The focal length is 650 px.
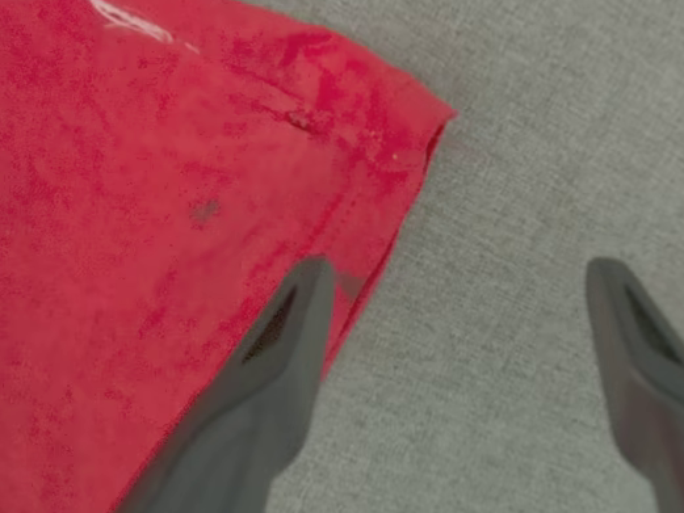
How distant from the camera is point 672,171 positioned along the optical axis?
0.17m

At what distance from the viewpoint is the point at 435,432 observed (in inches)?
7.09

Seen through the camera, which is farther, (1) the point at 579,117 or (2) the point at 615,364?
(1) the point at 579,117

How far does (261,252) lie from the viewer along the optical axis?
16.3cm

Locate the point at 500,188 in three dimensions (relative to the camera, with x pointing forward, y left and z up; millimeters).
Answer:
(167, -42, 18)

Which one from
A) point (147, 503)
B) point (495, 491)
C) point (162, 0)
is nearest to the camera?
point (147, 503)

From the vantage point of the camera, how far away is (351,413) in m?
0.18

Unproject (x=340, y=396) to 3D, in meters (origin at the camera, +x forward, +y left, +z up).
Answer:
(0.176, 0.000, -0.038)

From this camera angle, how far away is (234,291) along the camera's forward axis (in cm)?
16.5

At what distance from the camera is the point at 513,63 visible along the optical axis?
6.36 inches

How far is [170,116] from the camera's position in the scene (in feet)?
0.52

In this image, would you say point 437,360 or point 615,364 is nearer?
point 615,364

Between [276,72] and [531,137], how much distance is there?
2.64 inches

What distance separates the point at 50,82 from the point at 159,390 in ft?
0.25

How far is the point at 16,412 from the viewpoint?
16.7 cm

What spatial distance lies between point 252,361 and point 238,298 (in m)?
0.08

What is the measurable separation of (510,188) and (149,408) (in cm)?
10.7

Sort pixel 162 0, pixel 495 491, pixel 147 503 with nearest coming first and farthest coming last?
pixel 147 503, pixel 162 0, pixel 495 491

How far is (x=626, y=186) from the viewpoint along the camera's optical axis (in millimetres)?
169

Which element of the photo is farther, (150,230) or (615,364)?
(150,230)

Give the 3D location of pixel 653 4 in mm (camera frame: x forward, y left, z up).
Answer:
(161, -84, 69)

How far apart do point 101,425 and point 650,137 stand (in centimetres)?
16.2

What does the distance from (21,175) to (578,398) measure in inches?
6.09
